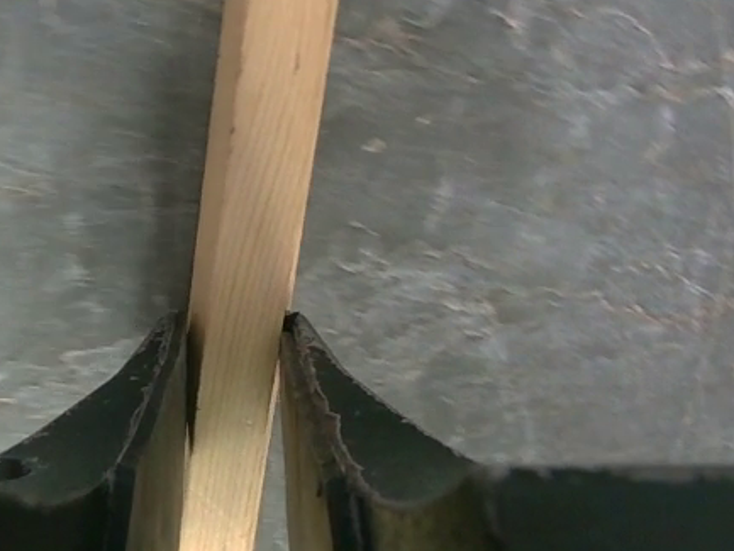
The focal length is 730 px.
Along the camera's viewing axis, the surface at 197,433 is 14 centimeters out.
Checking the surface at 716,355 against the surface at 119,117, the one with less depth is the surface at 119,117.
The actual distance between the surface at 716,355 and the surface at 236,221 is close to 14 centimeters.
Straight-line distance, the surface at 483,416 to the surface at 51,58: 13 centimeters.
Of the surface at 695,138 and the surface at 236,221, the one sitting further away is the surface at 695,138.
Checking the surface at 51,58 against the surface at 483,416, the farther from the camera turns out to be the surface at 483,416.
A straight line from the surface at 119,117 to the surface at 695,138 would be 13 centimeters long.
